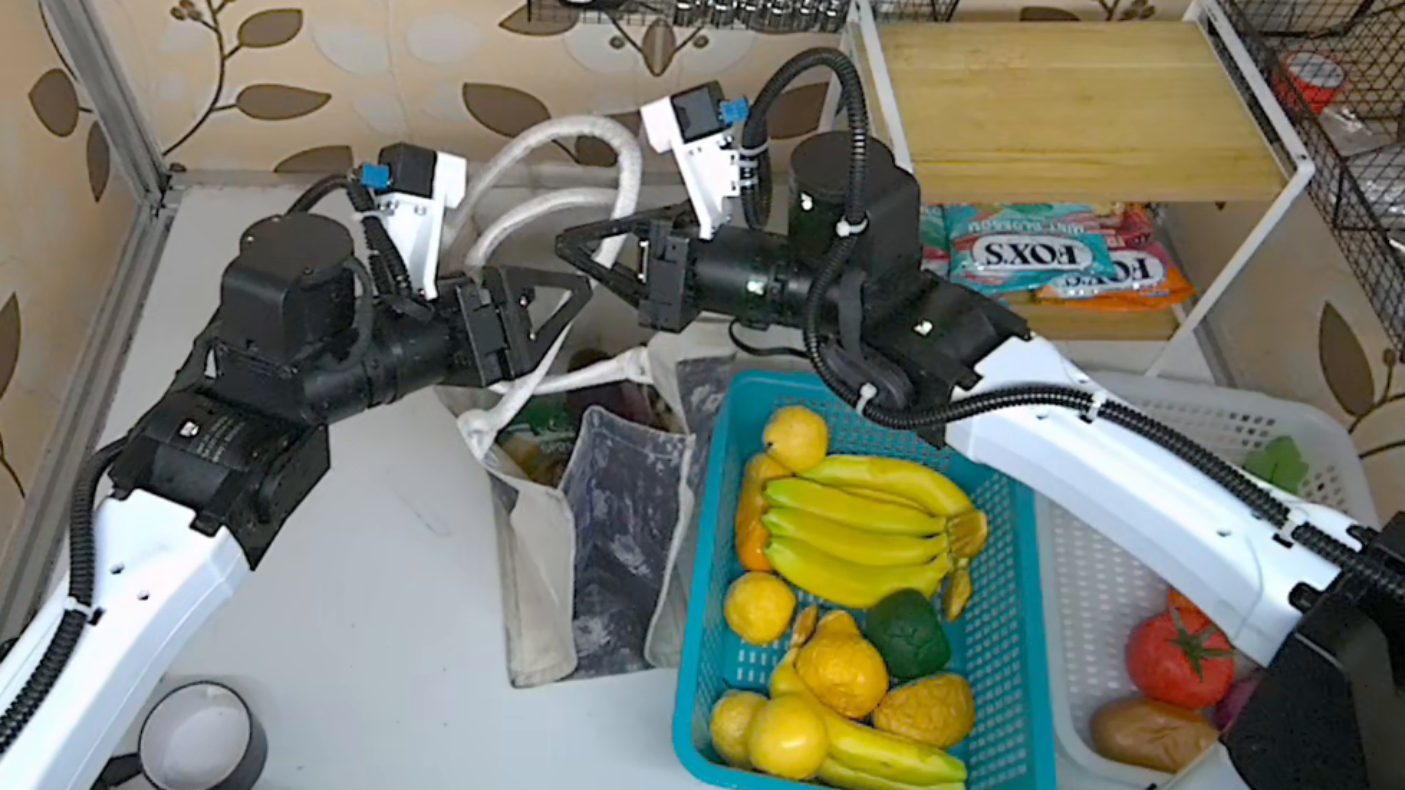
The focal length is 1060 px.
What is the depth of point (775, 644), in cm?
88.4
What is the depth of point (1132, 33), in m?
0.881
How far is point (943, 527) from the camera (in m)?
0.884
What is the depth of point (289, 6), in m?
1.097
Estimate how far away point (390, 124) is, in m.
1.197
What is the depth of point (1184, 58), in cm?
88.0
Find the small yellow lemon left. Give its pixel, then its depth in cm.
(759, 608), 85.6 cm
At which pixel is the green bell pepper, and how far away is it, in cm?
(907, 625), 83.3 cm
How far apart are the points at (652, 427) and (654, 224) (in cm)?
13.9
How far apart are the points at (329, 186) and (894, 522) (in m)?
0.565
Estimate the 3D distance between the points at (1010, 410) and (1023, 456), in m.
0.026
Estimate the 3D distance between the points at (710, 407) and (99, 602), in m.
0.528
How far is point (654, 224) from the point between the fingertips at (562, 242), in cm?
7.9
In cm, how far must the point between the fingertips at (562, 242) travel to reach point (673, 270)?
10.3
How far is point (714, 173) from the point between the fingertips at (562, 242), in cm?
11.7
